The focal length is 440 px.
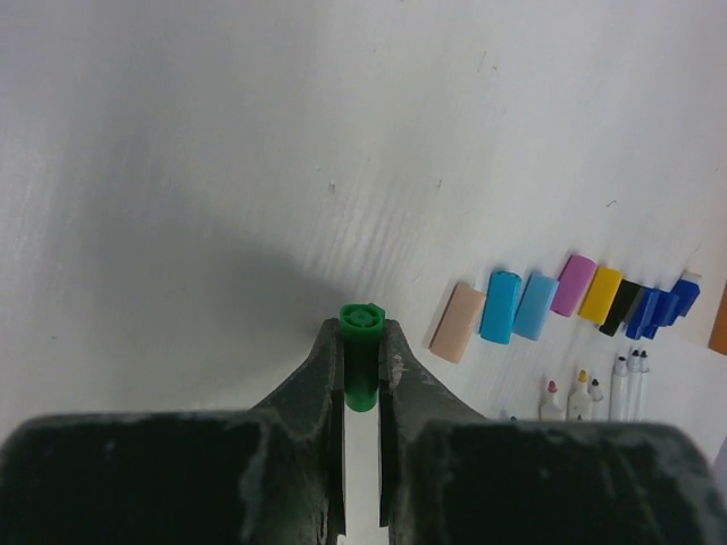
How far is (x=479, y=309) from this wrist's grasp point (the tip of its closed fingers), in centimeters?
5.7

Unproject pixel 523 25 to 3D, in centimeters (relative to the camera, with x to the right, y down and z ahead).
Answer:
(5.4, -8.8, 15.6)

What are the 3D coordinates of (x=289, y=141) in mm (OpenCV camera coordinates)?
(-22, -36, 122)

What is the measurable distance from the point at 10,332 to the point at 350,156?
0.10 m

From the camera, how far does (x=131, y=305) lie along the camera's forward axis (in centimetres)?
11.1

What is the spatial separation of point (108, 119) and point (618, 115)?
210 millimetres

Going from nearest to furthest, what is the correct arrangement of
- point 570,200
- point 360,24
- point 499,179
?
point 360,24
point 499,179
point 570,200

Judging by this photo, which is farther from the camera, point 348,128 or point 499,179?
point 499,179

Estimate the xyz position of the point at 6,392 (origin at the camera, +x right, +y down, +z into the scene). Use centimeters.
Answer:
(-8.5, 2.8, 10.2)

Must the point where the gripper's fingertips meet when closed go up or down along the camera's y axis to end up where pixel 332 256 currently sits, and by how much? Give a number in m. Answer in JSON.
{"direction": "up", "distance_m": 0.024}

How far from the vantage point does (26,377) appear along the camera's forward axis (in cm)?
10.3

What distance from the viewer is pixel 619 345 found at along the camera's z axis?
287mm

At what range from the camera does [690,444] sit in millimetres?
33

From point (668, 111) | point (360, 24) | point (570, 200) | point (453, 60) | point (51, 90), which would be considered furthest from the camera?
point (668, 111)

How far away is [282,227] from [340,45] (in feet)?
0.17

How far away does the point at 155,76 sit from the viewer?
0.10m

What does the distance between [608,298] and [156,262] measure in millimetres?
222

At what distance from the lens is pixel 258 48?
0.11 meters

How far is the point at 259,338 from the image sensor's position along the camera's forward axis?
13.5cm

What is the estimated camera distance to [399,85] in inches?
5.34

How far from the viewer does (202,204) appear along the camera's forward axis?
0.11 metres

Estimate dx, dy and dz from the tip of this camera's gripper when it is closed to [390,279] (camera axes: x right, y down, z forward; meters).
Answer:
(0.009, -0.016, 0.008)

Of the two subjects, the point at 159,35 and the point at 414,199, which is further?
the point at 414,199

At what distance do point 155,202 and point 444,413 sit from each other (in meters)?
0.08

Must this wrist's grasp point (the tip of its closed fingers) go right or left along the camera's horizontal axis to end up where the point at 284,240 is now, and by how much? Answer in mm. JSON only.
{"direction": "left", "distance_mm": 23}

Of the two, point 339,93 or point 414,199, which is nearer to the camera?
point 339,93

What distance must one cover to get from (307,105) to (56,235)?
0.07 metres
